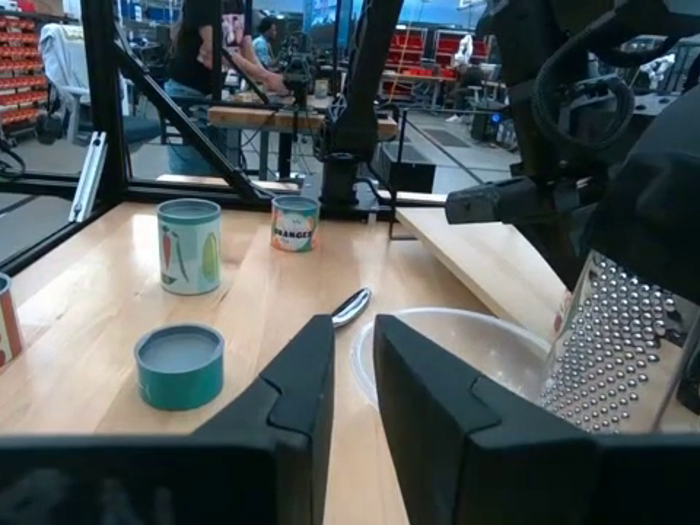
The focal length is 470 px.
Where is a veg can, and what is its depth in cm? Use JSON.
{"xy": [190, 216], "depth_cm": 47.1}
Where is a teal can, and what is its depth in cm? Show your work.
Location: (293, 231)
Edge pixels: (295, 196), (295, 251)
Apparent size = 251 − 196 = 55 px
Physical size ≈ 7.4 cm
Distance from the camera = focal length × physical size ÷ apparent size = 470 × 7.4 ÷ 55 = 63.2 cm
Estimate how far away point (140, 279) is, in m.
0.517
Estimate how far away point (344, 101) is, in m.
0.652
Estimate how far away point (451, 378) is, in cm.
7.3
